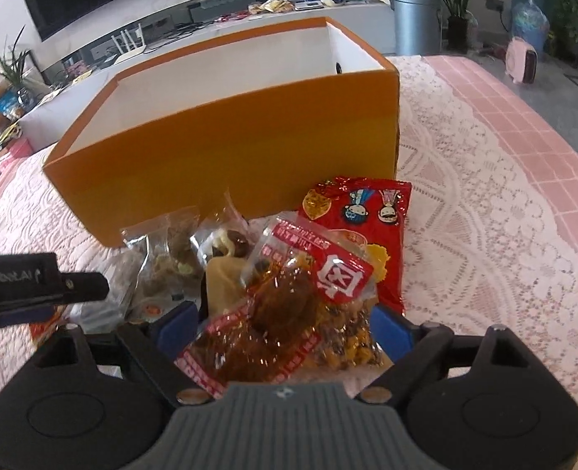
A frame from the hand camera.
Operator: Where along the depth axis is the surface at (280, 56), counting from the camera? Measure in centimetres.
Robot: About 35.0 cm.
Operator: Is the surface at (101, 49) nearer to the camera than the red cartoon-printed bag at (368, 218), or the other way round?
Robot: The red cartoon-printed bag at (368, 218).
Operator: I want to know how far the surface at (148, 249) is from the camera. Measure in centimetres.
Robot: About 22.1 cm.
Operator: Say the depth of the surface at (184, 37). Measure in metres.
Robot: About 1.357 m.
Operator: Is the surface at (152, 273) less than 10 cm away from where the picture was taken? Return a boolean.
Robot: False
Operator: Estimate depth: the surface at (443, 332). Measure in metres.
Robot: About 0.086 m.
